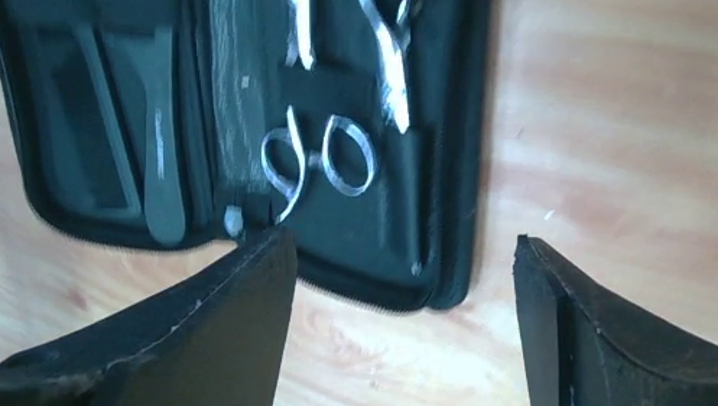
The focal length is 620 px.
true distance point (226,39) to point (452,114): 0.098m
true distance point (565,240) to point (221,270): 0.139m
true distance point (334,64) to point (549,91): 0.077m
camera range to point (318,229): 0.260m
